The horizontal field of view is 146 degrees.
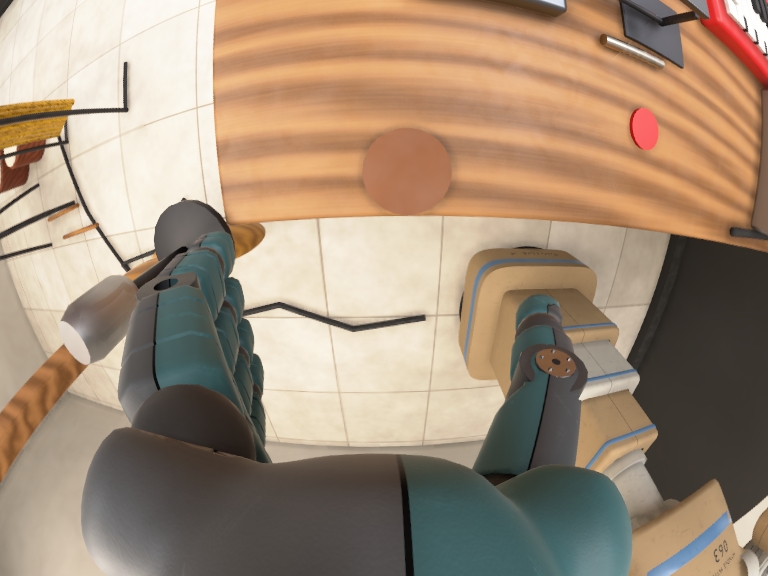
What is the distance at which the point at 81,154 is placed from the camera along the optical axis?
0.83m

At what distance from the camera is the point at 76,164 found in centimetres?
85.0

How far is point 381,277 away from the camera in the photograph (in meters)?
1.16

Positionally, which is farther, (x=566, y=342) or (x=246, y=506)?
(x=566, y=342)

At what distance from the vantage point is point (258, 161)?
0.917 ft

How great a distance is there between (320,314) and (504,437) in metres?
1.19

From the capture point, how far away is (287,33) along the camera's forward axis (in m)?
0.22

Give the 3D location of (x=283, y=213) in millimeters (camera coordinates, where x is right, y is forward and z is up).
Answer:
(-108, 307, 80)

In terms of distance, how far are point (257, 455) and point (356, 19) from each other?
1.124 ft

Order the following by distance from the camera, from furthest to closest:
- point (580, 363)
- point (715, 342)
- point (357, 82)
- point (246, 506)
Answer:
point (715, 342)
point (357, 82)
point (580, 363)
point (246, 506)

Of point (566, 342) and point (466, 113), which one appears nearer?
point (566, 342)

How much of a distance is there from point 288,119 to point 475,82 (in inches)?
7.56

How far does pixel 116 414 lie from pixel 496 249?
9.551 ft

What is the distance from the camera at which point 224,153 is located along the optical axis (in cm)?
27.3

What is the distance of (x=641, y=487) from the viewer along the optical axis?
376mm

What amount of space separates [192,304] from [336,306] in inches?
45.35

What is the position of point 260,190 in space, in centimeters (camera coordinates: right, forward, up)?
(-13.2, 29.4, 10.5)

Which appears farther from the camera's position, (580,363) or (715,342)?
(715,342)

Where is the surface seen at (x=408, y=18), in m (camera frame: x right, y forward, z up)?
(0.024, 0.214, 0.266)

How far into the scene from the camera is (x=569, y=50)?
0.709 feet

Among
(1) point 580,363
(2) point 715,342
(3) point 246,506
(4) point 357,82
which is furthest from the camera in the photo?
(2) point 715,342

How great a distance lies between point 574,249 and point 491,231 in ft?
1.34

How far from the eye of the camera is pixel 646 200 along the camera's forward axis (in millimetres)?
291
